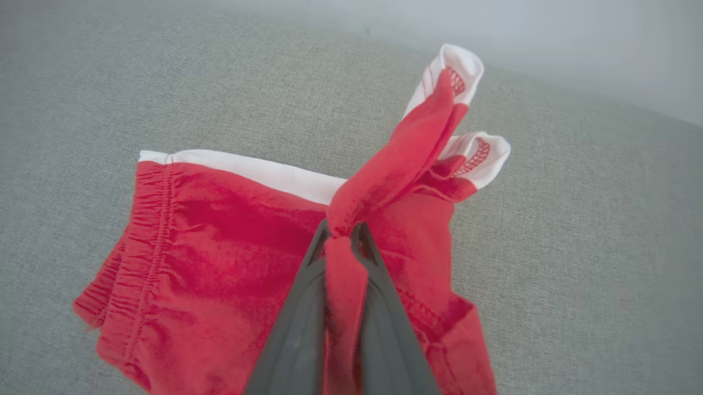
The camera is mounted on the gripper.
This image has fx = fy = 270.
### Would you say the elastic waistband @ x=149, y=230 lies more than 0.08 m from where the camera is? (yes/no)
yes

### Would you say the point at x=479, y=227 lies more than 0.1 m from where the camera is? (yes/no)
yes

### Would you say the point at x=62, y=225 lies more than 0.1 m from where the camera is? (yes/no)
yes

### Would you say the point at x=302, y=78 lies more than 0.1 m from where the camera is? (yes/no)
yes

